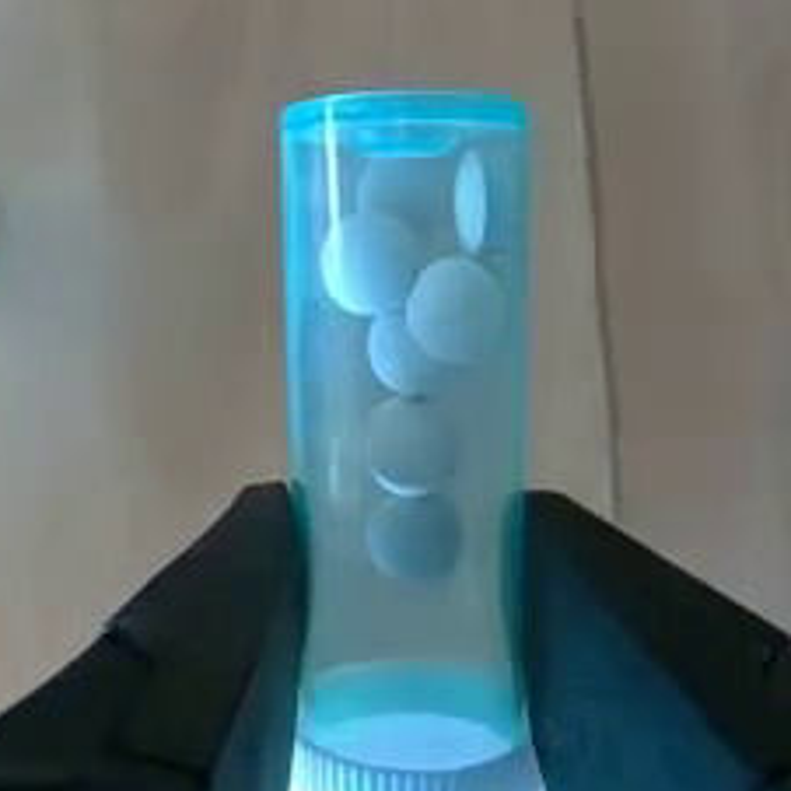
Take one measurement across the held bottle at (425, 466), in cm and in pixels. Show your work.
Real span ≈ 2.0 cm
Opposite edges: (293, 469), (524, 465)
Span in the image = √((524 − 293)² + (469 − 465)²) = 231 px
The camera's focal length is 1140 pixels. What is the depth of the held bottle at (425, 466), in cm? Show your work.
Distance = focal length × real span / span in the image = 1140 × 2.0 / 231 = 9.9 cm
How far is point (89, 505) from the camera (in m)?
0.191
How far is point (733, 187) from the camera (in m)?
0.294
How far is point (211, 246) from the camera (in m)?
0.182
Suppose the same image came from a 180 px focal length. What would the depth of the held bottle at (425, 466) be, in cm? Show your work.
Distance = focal length × real span / span in the image = 180 × 2.0 / 231 = 1.6 cm
